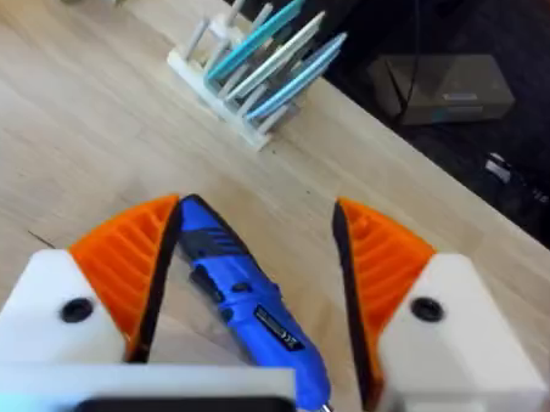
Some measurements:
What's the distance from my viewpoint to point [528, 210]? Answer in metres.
2.001 metres
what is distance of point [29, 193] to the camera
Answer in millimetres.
341 millimetres
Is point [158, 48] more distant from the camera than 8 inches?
Yes
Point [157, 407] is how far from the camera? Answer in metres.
0.095 metres
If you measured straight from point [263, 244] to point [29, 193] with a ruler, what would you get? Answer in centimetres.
20.5 centimetres
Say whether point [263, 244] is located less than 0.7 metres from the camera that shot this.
Yes
